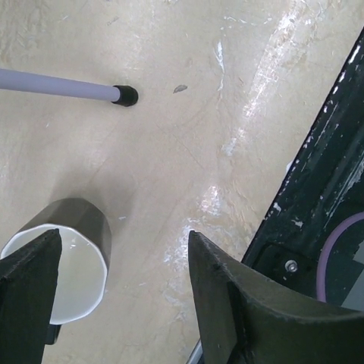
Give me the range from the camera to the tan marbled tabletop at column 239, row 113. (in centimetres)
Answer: 34.1 centimetres
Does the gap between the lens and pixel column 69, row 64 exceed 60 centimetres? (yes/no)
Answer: no
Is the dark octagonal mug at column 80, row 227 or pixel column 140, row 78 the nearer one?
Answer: the dark octagonal mug at column 80, row 227
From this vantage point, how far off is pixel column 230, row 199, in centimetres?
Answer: 36.0 centimetres
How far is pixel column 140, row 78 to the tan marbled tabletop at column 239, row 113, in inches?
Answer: 4.2 inches
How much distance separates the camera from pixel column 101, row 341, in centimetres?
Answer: 37.7 centimetres
